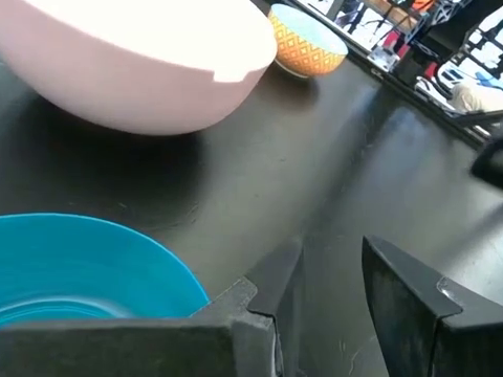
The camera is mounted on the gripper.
Would a person facing the camera need to reach to their right to get the small teal bowl located at (58, 266)?
1) no
2) yes
2)
Is the small teal bowl located at (58, 266) more or less of a hazard to an arm working on the right side of the view than to one on the left?
1) more
2) less
2)
